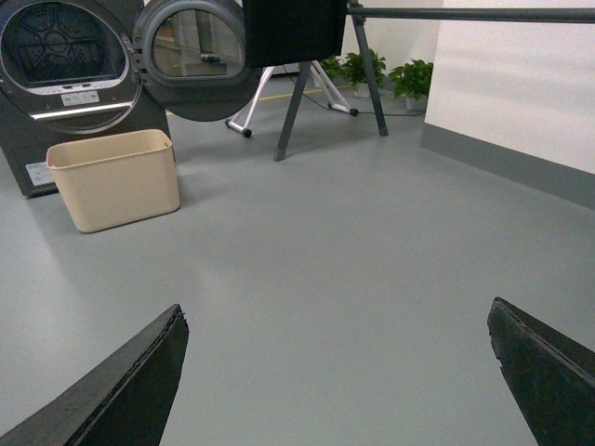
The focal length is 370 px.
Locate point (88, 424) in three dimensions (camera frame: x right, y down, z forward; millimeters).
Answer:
(-36, 33, 62)

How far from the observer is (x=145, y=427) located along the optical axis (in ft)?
0.261

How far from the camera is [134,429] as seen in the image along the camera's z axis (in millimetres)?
75

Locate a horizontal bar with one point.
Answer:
(466, 15)

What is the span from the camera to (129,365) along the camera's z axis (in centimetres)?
7.5

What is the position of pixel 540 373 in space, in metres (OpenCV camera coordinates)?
(0.053, 0.032, 0.080)

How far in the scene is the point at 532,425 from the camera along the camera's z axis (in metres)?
0.084

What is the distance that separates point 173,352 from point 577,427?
0.088 m

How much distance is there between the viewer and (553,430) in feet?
0.256

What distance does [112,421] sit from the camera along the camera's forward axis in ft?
0.223

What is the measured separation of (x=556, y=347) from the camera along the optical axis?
0.077 m

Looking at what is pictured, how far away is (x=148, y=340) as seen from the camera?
8.3 cm

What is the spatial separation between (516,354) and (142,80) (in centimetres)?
154.5
